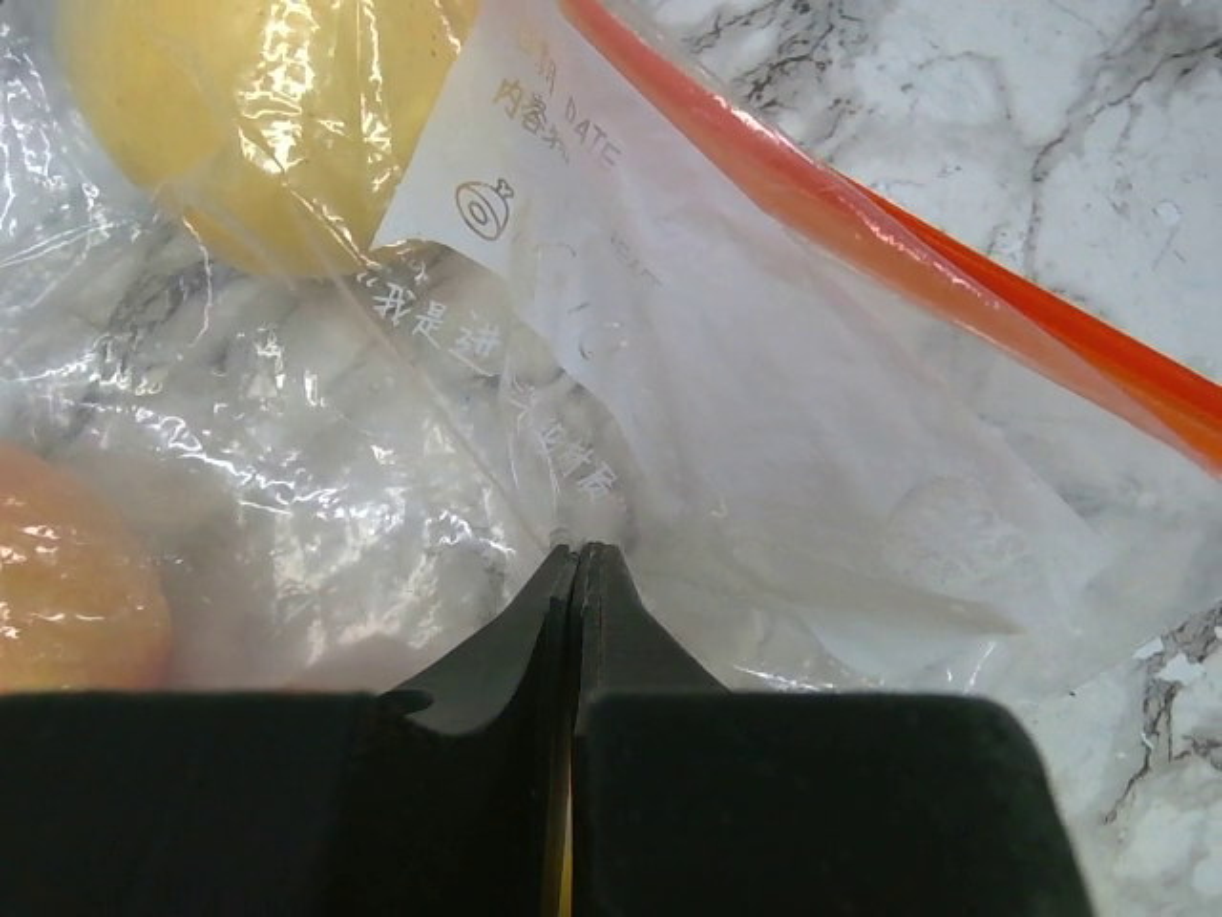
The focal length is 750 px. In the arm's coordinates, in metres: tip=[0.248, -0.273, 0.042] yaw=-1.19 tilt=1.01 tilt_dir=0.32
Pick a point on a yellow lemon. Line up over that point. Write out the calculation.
Yellow lemon: at (270, 119)
Going straight down, the gripper lands at: (575, 562)
Error right in the picture ≈ -0.065 m
Error up in the picture ≈ 0.092 m
Picture right, in the arm's axes = (cos(yaw), sin(yaw)) = (cos(-1.19), sin(-1.19)) = (0.372, -0.928)
Picture up, in the arm's axes = (-sin(yaw), cos(yaw)) = (0.928, 0.372)
Move = error right * picture right + error up * picture up = -0.065 * (0.372, -0.928) + 0.092 * (0.928, 0.372) = (0.061, 0.095) m
Target = tip + move = (0.248, -0.273) + (0.061, 0.095) = (0.309, -0.178) m
Distance to move = sqrt(0.061^2 + 0.095^2) = 0.113 m
Already lined up (within 0.02 m)? 0.113 >= 0.02, so no
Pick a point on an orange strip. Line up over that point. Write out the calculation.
Orange strip: at (1100, 363)
Going straight down, the gripper lands at: (575, 562)
Error right in the picture ≈ 0.135 m
Error up in the picture ≈ 0.049 m
Picture right, in the arm's axes = (cos(yaw), sin(yaw)) = (cos(-1.19), sin(-1.19)) = (0.372, -0.928)
Picture up, in the arm's axes = (-sin(yaw), cos(yaw)) = (0.928, 0.372)
Move = error right * picture right + error up * picture up = 0.135 * (0.372, -0.928) + 0.049 * (0.928, 0.372) = (0.096, -0.107) m
Target = tip + move = (0.248, -0.273) + (0.096, -0.107) = (0.344, -0.380) m
Distance to move = sqrt(0.096^2 + (-0.107)^2) = 0.144 m
Already lined up (within 0.02 m)? 0.144 >= 0.02, so no
